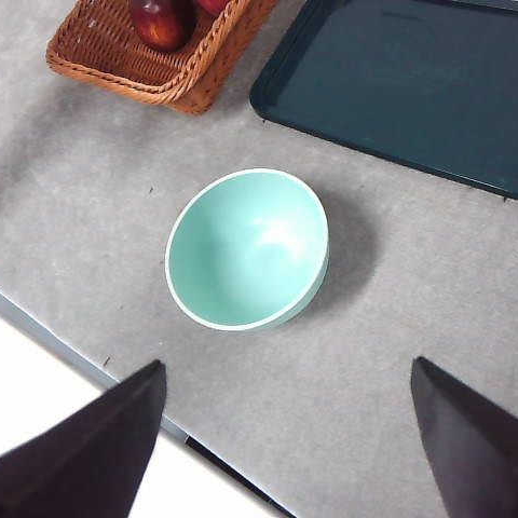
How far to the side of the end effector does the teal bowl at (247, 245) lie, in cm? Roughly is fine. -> My estimate is 3 centimetres left.
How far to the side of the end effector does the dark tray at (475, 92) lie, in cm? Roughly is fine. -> My estimate is 14 centimetres right.
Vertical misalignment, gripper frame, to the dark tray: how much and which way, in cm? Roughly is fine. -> Moving 5 centimetres up aligns it.
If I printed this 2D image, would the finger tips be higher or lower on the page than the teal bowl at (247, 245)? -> The finger tips are lower in the 2D image.
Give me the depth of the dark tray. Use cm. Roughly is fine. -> Close to 38 centimetres.
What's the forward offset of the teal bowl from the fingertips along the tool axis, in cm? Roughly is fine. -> 27 centimetres ahead.
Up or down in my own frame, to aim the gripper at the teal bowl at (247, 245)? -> Move down.
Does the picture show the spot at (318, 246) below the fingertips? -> No.
